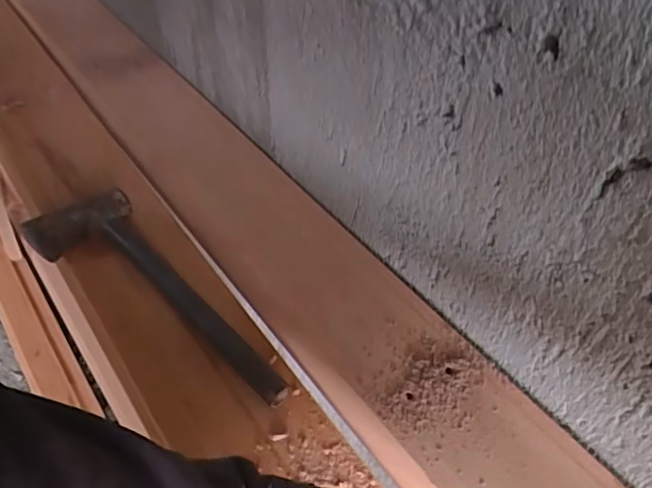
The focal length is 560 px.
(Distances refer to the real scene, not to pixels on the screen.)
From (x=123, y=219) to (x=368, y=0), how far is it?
29.8cm

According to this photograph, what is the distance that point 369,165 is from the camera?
479 mm

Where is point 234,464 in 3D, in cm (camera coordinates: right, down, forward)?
(-4.5, 11.0, 28.1)

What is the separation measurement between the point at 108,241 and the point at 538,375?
0.384 meters

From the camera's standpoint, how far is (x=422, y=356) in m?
0.442

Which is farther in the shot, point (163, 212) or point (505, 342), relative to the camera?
point (163, 212)

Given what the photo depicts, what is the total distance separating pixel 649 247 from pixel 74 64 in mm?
717

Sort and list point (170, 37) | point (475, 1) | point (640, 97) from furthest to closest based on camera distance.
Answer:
1. point (170, 37)
2. point (475, 1)
3. point (640, 97)

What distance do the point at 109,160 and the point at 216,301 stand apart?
0.257 metres

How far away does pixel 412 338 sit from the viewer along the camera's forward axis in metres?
0.455

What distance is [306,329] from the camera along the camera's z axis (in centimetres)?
45.9

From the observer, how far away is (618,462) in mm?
390

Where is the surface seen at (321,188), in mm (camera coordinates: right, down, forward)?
(-5, -56, 569)

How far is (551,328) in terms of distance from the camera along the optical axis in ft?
1.271

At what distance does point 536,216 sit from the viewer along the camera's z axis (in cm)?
35.0

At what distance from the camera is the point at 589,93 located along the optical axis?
0.943 feet

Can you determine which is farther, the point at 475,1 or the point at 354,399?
the point at 354,399

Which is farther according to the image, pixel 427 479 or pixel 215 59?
pixel 215 59

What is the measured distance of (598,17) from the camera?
10.45 inches

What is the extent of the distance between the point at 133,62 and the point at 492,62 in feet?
2.003

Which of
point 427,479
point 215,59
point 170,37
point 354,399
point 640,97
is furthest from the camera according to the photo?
point 170,37

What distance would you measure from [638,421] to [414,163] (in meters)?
0.232

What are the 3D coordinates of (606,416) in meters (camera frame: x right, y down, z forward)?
(0.192, 0.118, 0.381)
